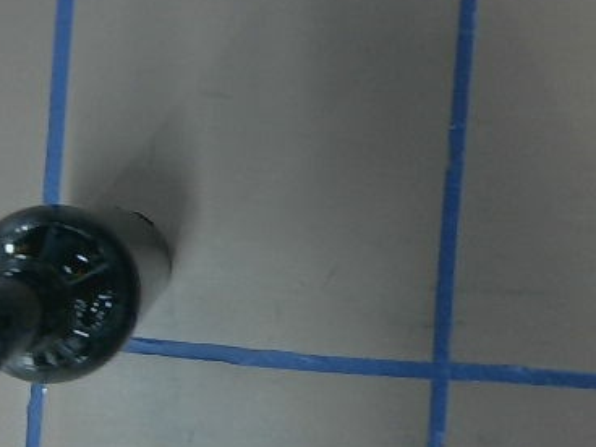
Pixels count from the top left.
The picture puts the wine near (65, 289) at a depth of 0.271 m.
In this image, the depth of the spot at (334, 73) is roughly 0.451 m.
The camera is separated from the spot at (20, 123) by 0.439 m.
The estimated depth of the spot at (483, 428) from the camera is 0.465 m.
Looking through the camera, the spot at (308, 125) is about 0.451 m away.
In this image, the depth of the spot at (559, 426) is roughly 0.468 m.
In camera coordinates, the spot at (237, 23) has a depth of 0.446 m.
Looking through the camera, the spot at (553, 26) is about 0.458 m away.
